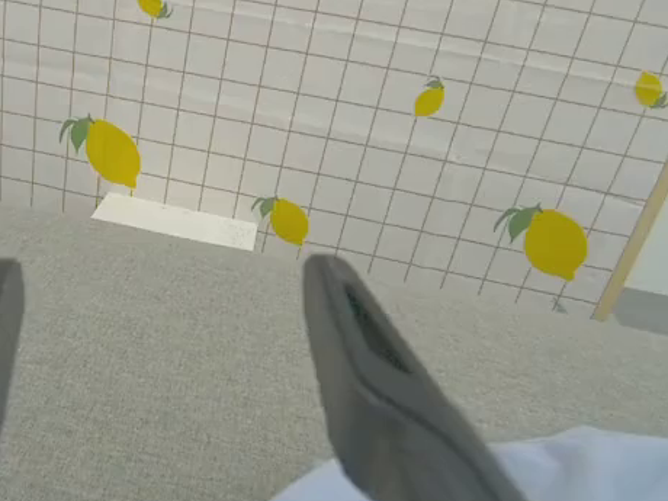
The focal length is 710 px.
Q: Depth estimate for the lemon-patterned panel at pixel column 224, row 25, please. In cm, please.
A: The camera is 87 cm from the lemon-patterned panel at pixel column 224, row 25.
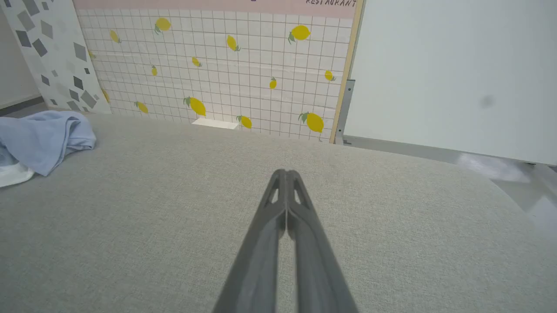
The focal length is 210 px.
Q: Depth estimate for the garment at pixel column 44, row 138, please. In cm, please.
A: The camera is 36 cm from the garment at pixel column 44, row 138.
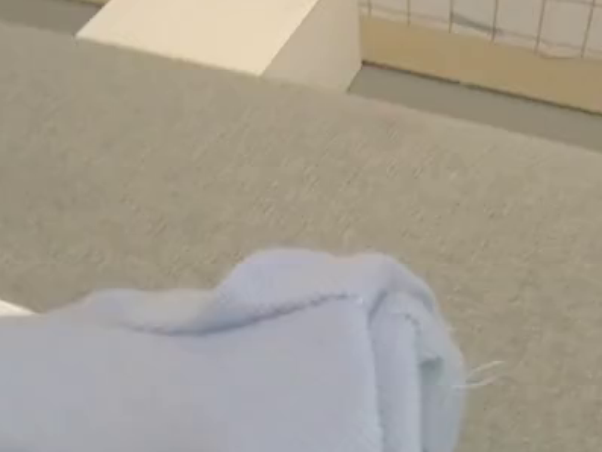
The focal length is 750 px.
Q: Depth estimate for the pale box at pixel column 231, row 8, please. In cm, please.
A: The camera is 82 cm from the pale box at pixel column 231, row 8.
